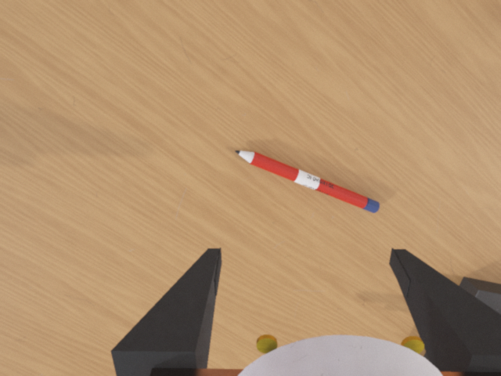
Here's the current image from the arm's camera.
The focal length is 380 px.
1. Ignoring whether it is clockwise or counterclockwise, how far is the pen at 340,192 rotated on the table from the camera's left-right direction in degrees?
24
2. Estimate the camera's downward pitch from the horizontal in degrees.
70
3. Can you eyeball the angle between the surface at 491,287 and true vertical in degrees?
0
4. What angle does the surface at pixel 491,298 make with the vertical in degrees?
90
